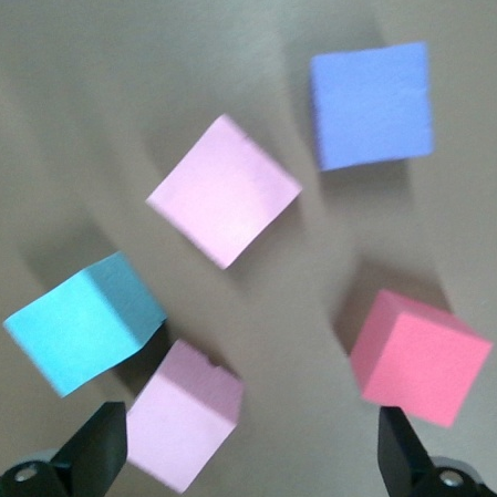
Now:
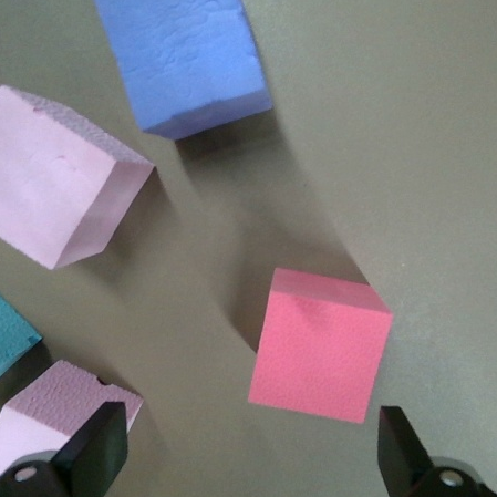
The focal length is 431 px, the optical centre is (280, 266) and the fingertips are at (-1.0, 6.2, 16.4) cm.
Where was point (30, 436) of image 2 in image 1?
[173, 402]
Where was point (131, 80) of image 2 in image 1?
[327, 129]
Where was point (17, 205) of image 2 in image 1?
[211, 211]
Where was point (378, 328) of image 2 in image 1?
[478, 353]
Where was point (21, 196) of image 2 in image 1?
[216, 204]
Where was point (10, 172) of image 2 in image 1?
[211, 184]
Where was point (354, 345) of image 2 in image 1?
[456, 364]
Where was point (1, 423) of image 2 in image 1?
[152, 386]
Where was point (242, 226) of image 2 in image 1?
[358, 250]
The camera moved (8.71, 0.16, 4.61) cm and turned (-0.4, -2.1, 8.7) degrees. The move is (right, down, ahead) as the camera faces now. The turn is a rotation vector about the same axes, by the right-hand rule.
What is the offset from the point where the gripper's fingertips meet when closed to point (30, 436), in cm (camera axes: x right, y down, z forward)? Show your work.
Match in image 1: (173, 402)
Lens distortion: small
Corrected for the turn = (173, 402) rotated by (0.4, 2.1, -8.7) degrees = (211, 411)
Parallax in x = 211 − 30 = 181 px
Pixels from centre = 211 − 280 = -69 px
Depth = (focal length × move right − pixels from centre × move ahead) / parallax = (431 × 8.71 − (-69) × 4.61) / 181 = (3754.01 − (-318.09)) / 181 = 4072.1 / 181 = 22.5 cm
Right of the camera ≈ -13.2 cm
Down from the camera ≈ 9.0 cm
Offset = (right, down, depth) − fingertips = (-13.2, 9.0, 22.5) − (-1.0, 6.2, 16.4) = (-12.2, 2.8, 6.1) cm
Between the fingers? no
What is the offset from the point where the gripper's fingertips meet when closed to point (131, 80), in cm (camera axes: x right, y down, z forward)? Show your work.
Match in image 1: (327, 129)
Lens distortion: small
Corrected for the turn = (327, 129) rotated by (0.4, 2.1, -8.7) degrees = (321, 118)
Parallax in x = 321 − 131 = 190 px
Pixels from centre = 321 − 280 = 41 px
Depth = (focal length × move right − pixels from centre × move ahead) / parallax = (431 × 8.71 − 41 × 4.61) / 190 = (3754.01 − 189.01) / 190 = 3565 / 190 = 18.8 cm
Right of the camera = (x − centre x) × depth / focal length = (131 − 280) × 18.8 / 431 = -6.5 cm
Down from the camera = (y − centre y) × depth / focal length = (80 − 266) × 18.8 / 431 = -8.1 cm
Offset = (right, down, depth) − fingertips = (-6.5, -8.1, 18.8) − (-1.0, 6.2, 16.4) = (-5.5, -14.3, 2.4) cm
Between the fingers? no
